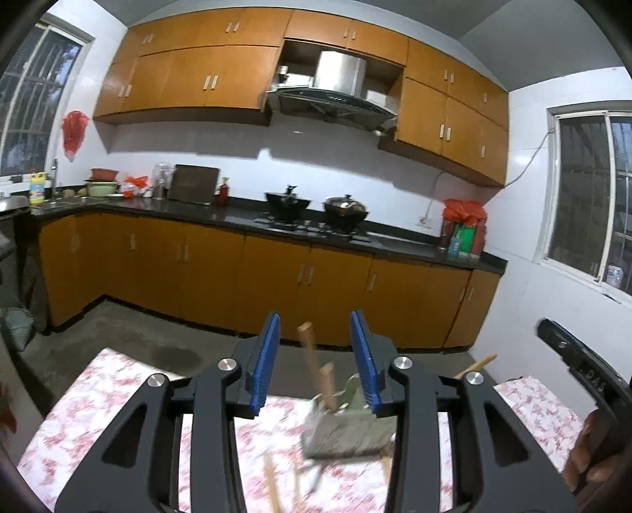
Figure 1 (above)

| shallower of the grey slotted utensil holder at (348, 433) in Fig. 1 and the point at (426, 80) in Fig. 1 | The grey slotted utensil holder at (348, 433) in Fig. 1. |
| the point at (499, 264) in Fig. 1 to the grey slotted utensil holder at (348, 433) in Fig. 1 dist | 7 ft. |
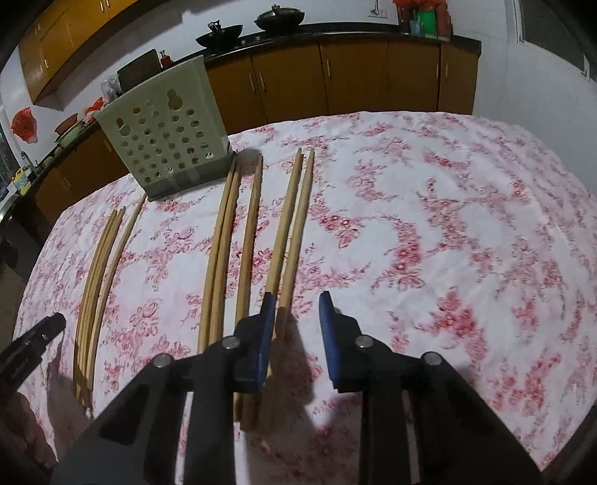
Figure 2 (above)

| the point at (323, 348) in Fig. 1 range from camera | 5 ft. |
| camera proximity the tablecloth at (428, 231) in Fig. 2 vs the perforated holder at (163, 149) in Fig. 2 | The tablecloth. |
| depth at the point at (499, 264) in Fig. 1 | 5 ft. |
